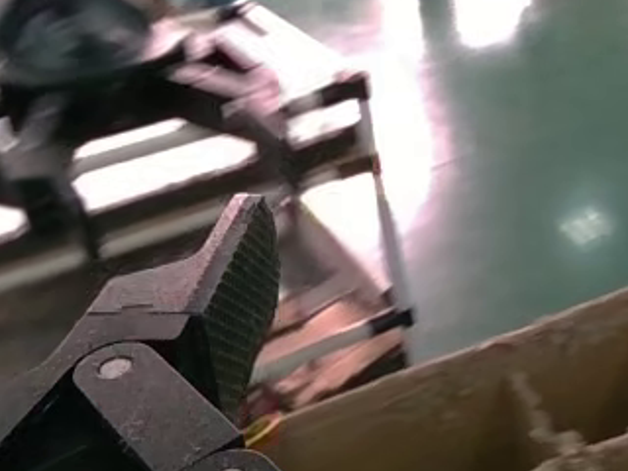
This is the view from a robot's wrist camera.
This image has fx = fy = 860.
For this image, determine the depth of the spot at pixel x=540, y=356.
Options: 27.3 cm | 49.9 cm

49.9 cm

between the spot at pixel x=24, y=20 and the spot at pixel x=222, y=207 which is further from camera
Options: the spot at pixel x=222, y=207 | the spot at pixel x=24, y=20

the spot at pixel x=222, y=207

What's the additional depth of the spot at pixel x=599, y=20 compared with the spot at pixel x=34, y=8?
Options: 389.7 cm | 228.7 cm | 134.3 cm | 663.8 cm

389.7 cm

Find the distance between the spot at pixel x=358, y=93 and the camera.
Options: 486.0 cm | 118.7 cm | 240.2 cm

118.7 cm

